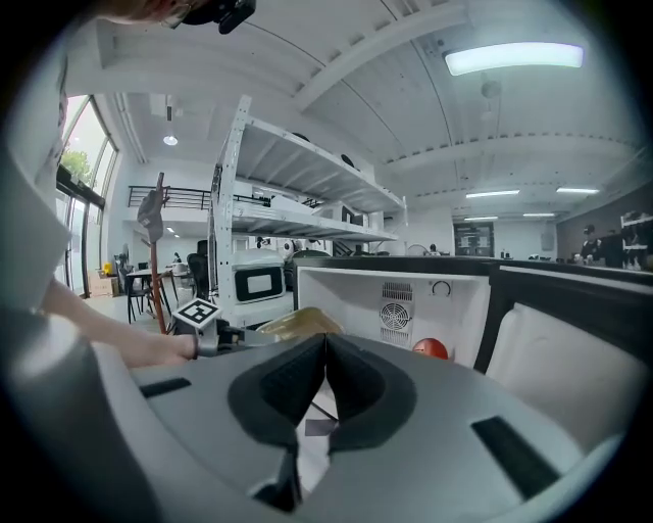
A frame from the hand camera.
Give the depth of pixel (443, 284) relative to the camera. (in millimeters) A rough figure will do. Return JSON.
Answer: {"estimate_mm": 335}
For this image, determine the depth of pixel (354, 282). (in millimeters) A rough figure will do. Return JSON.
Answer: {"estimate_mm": 511}
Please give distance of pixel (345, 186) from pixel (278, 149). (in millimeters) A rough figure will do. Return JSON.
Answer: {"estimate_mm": 702}
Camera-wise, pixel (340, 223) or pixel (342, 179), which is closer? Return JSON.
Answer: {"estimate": "pixel (340, 223)"}
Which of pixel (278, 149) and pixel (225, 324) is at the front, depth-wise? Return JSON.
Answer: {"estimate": "pixel (225, 324)"}
